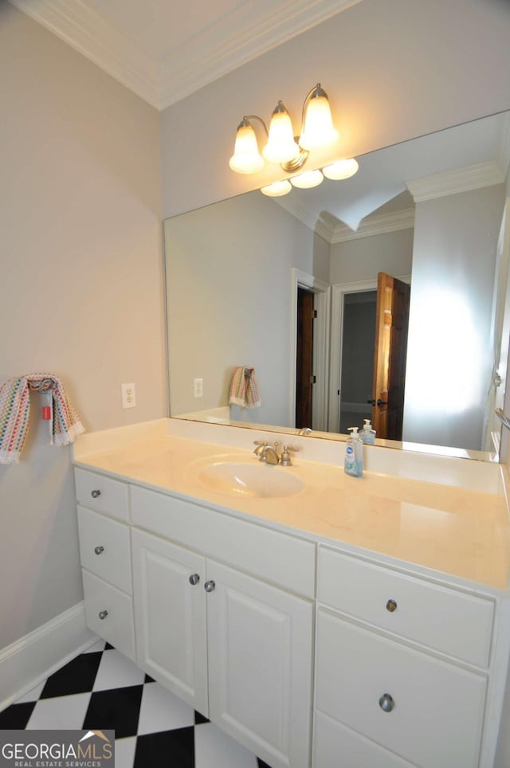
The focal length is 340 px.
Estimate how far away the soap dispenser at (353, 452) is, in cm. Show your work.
Opposite edges: (353, 427), (353, 477)
Physical size ≈ 17.7 cm
Size in pixels = 477 - 427 = 50 px
Distance from the camera = focal length · physical size / size in pixels = 340 · 17.7 / 50 = 120.4 cm
